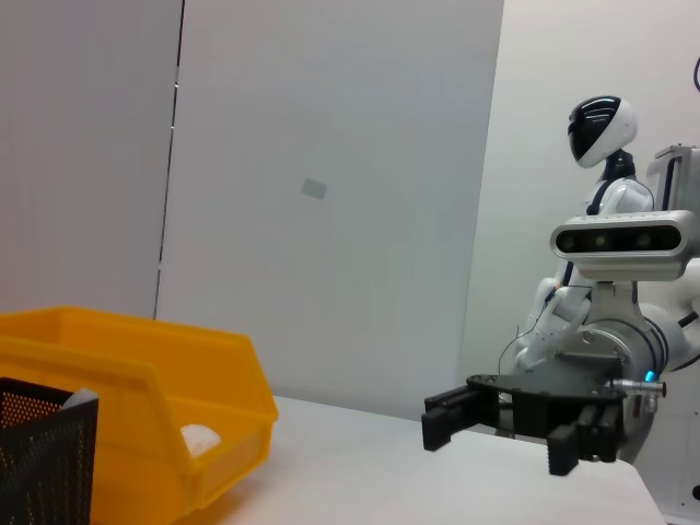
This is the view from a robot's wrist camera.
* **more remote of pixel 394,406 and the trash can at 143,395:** pixel 394,406
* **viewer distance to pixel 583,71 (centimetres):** 219.4
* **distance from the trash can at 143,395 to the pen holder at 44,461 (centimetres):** 9.4
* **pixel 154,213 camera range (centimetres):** 85.4
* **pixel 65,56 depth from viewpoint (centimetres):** 65.7
